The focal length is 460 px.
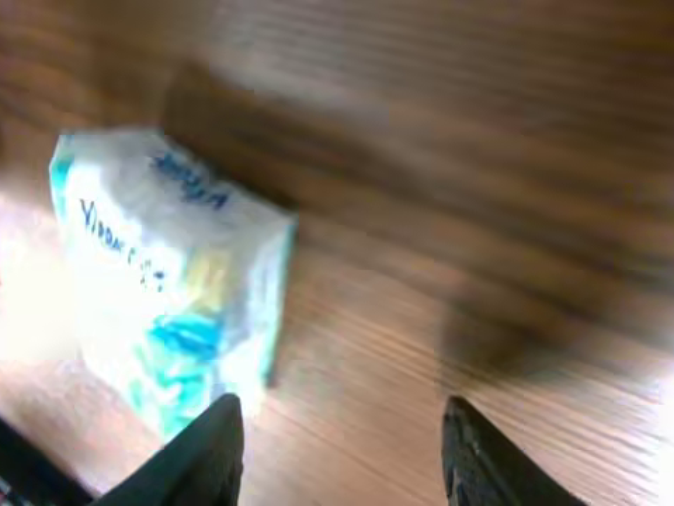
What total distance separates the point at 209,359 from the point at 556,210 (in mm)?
75

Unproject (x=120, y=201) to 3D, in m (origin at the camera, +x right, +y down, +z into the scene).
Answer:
(-0.043, -0.010, 0.091)

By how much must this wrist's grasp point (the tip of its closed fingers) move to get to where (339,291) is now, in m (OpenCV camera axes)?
(0.000, -0.025, 0.013)

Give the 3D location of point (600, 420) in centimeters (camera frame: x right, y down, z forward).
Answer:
(5.1, 3.2, 8.7)

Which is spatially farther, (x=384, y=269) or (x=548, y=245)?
(x=384, y=269)

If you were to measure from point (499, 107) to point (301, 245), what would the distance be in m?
0.054

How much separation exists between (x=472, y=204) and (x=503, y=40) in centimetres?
2.7

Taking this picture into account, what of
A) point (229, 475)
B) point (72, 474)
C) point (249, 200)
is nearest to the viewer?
point (229, 475)

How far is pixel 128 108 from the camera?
11.8 cm

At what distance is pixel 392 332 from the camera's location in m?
0.105

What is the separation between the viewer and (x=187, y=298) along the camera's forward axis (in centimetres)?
9.0

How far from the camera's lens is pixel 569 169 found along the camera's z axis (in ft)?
0.229

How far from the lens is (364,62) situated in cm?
7.9

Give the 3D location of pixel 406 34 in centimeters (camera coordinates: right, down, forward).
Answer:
(1.1, -3.6, 7.4)

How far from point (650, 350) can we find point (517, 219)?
3.1 centimetres

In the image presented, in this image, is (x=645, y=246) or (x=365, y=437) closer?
(x=645, y=246)

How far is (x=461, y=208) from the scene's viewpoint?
82mm

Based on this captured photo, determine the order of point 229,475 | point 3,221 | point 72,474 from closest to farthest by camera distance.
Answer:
point 229,475, point 3,221, point 72,474

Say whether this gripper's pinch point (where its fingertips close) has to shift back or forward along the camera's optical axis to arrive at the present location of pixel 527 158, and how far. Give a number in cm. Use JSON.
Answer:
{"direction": "back", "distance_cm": 2.3}

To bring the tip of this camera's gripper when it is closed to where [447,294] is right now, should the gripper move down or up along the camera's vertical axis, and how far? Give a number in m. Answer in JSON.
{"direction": "up", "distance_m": 0.026}

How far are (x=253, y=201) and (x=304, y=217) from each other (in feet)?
0.041

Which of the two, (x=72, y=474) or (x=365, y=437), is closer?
(x=365, y=437)

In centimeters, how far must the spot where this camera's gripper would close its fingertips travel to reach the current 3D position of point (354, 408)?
3.2

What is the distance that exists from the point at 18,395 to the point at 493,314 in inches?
13.94

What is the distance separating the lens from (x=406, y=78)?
77mm

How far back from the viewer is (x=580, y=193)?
7.0cm

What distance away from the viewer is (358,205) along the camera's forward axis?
0.307ft
